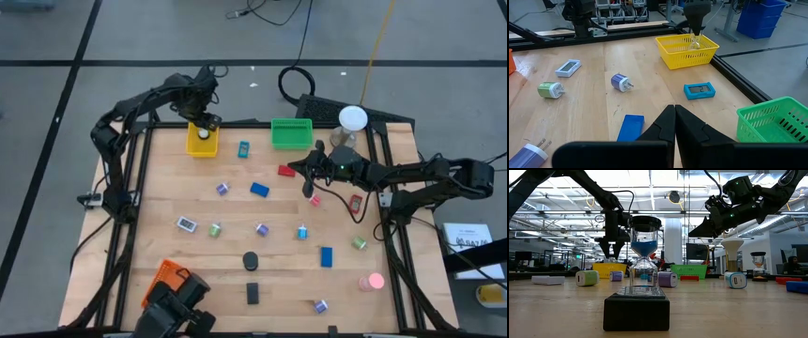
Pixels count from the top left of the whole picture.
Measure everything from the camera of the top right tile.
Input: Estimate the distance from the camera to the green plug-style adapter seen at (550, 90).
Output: approx. 31.1 cm
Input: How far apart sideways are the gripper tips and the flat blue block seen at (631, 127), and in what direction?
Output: left: 5.9 cm
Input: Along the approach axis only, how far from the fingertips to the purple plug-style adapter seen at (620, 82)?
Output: approx. 21.5 cm
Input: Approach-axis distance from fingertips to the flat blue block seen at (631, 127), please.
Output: approx. 11.8 cm
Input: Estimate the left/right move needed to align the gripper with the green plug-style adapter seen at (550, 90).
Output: left: 23.8 cm
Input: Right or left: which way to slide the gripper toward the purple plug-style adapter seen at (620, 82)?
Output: left
